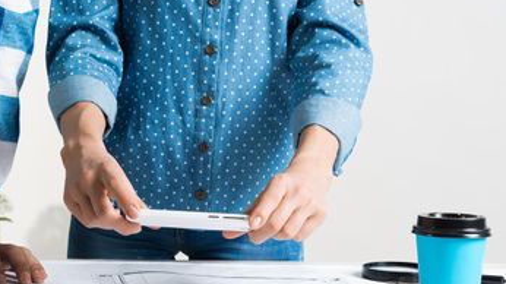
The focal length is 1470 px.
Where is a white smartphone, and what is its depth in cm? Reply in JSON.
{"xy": [193, 220], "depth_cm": 146.0}
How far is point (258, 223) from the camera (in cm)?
150.7
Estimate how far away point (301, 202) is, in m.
1.583
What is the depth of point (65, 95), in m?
1.746
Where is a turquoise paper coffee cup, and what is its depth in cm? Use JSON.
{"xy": [451, 262], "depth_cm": 148.5}
